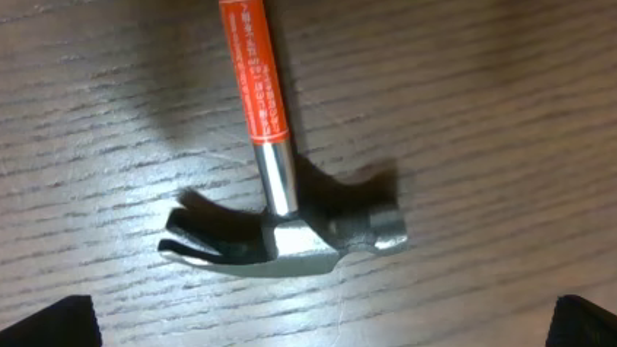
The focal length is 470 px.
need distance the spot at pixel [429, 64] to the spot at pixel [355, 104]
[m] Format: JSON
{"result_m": 0.022}

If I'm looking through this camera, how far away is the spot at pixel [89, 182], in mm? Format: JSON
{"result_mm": 133}

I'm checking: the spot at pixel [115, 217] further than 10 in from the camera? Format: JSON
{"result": false}

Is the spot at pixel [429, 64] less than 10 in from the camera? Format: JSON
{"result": true}

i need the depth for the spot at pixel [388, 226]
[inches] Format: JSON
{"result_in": 5.0}

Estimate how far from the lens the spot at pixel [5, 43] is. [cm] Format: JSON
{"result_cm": 11.6}

